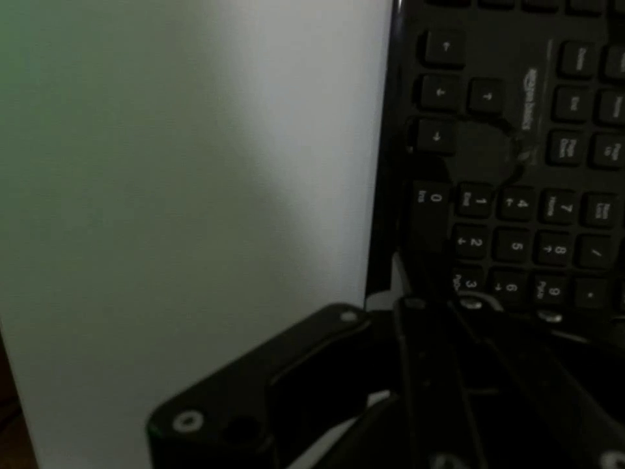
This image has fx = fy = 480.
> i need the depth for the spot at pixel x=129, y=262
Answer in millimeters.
227
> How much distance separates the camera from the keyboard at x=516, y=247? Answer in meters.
0.215
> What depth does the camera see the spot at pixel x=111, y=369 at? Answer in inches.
9.2
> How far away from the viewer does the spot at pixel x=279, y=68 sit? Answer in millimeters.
219
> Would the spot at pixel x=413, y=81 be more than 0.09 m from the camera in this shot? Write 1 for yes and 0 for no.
1
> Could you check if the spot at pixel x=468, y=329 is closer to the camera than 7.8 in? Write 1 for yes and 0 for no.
1
